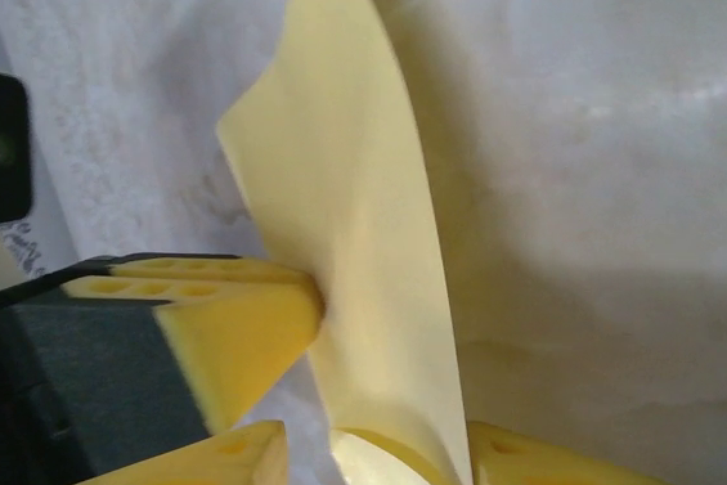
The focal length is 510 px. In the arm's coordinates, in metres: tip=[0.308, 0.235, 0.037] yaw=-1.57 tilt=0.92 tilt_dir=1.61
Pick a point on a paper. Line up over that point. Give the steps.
Paper: at (322, 147)
Where the gripper would land: (438, 404)
Gap right in the image: about -0.045 m
Gap up in the image: about 0.042 m
Image right, in the arm's axes = (cos(yaw), sin(yaw)) = (cos(-1.57), sin(-1.57)) = (0.001, -1.000)
Image up, in the arm's axes = (-sin(yaw), cos(yaw)) = (1.000, 0.001)
Move = gap right * image right + gap up * image up = -0.045 * (0.001, -1.000) + 0.042 * (1.000, 0.001) = (0.042, 0.045) m
Target = tip + move = (0.308, 0.235) + (0.042, 0.045) = (0.350, 0.280) m
Length of the move = sqrt(0.042^2 + 0.045^2) = 0.062 m
Lined up before moving (within 0.02 m)? 0.062 >= 0.02, so no
